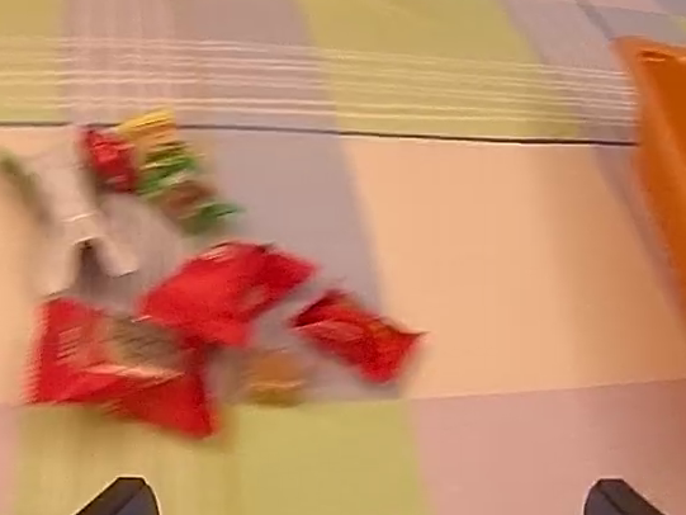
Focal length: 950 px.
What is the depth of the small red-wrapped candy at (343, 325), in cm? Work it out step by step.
Actual size ≈ 4.6 cm
Edges: (308, 304), (404, 363)
Size in the image = sqrt((404 - 308)^2 + (363 - 304)^2) = 113 px
Depth = focal length * actual size / size in the image = 950 * 4.6 / 113 = 38.7 cm
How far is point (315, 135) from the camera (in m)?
0.494
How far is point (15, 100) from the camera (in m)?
0.466
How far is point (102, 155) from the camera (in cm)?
42.3
